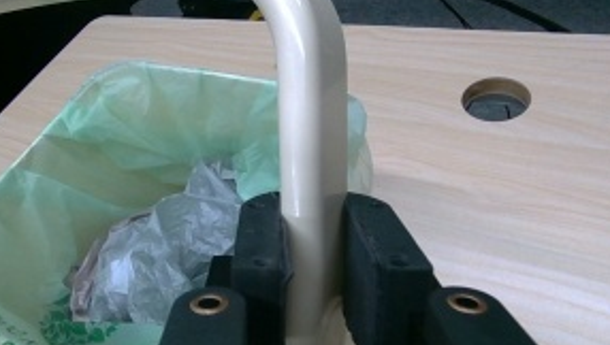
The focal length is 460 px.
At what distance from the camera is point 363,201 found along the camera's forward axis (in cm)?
10.6

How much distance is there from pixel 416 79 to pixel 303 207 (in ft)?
1.139

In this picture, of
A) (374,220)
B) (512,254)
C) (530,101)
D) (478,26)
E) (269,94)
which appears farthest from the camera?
(478,26)

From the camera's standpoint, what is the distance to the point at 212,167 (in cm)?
27.1

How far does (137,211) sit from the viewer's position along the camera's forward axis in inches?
11.62

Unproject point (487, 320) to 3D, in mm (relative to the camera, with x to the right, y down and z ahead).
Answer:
(27, 22, 69)

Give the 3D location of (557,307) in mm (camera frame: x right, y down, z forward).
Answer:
(145, 78, 271)

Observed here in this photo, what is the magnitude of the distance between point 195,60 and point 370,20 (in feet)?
3.718

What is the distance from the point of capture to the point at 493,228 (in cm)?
31.1

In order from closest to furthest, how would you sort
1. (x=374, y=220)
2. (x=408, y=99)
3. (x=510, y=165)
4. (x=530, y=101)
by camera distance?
(x=374, y=220) < (x=510, y=165) < (x=530, y=101) < (x=408, y=99)

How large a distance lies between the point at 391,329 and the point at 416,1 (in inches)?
63.45

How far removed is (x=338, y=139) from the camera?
9.9 centimetres

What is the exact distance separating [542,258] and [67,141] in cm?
29.5

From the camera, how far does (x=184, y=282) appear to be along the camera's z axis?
224mm

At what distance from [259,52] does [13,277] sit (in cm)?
34.0

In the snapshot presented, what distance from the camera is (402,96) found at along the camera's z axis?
0.408 meters

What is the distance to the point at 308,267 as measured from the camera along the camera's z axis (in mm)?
95

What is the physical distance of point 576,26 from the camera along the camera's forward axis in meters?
1.307

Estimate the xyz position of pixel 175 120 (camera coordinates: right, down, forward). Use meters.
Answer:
(-0.078, -0.031, 0.276)

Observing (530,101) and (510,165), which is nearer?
(510,165)

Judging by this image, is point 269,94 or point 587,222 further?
point 587,222

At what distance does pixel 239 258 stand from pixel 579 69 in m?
0.391

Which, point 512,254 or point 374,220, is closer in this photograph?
point 374,220
